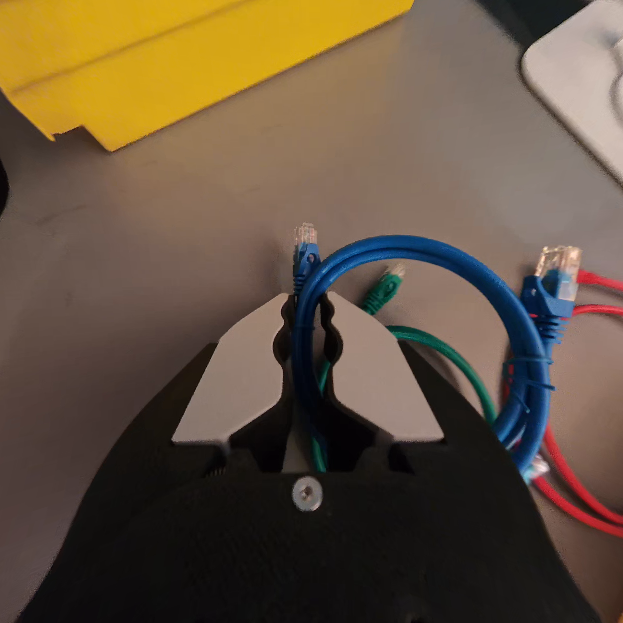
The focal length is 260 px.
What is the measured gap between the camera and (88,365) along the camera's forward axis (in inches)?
5.67

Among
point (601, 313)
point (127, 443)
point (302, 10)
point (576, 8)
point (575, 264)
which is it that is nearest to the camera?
point (127, 443)

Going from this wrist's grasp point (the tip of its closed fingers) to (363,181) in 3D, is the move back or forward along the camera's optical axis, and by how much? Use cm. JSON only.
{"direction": "forward", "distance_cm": 4.4}

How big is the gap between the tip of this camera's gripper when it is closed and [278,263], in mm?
40

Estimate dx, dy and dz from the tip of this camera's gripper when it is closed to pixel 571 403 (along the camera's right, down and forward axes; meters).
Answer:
(0.181, 0.070, 0.035)

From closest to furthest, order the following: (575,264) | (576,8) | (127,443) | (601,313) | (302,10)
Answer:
1. (127,443)
2. (575,264)
3. (302,10)
4. (601,313)
5. (576,8)

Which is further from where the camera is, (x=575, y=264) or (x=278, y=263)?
(x=278, y=263)

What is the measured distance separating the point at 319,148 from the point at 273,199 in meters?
0.054

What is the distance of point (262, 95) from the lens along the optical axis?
19.0 centimetres

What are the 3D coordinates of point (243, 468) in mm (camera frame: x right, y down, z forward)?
(-15, 34, 57)

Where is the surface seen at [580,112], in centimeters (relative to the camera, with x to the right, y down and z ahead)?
(23.0, -17.0, 22.4)

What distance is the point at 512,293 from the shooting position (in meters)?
0.110

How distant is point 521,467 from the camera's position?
108 mm

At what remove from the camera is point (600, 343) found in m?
0.192

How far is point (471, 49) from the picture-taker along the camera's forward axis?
22.5cm

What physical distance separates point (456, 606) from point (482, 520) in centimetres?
1.4

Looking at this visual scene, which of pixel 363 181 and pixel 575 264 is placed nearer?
pixel 575 264

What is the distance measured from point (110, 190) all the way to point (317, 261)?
0.459 feet

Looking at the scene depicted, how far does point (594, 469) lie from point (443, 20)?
0.369 m

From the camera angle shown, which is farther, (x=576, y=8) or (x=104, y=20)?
(x=576, y=8)

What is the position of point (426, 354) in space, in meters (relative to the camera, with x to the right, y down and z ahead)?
(0.076, 0.029, 0.173)

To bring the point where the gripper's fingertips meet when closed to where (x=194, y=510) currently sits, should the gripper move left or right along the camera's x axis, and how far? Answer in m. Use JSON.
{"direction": "left", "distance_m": 0.020}

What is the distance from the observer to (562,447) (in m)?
0.173

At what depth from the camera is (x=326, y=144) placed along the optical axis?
19.1 centimetres

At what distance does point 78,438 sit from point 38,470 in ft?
0.070

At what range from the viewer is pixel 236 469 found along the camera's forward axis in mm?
57

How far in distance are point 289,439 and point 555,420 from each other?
0.584ft
